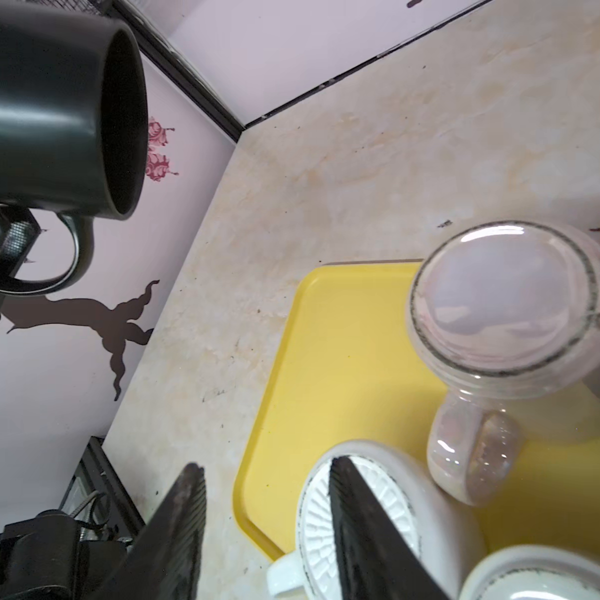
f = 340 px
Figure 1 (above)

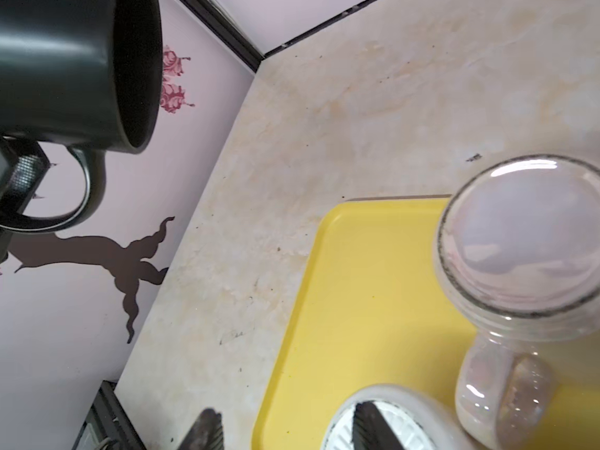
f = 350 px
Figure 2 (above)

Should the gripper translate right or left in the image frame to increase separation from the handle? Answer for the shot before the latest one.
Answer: left
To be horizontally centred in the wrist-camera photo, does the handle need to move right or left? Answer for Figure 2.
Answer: left
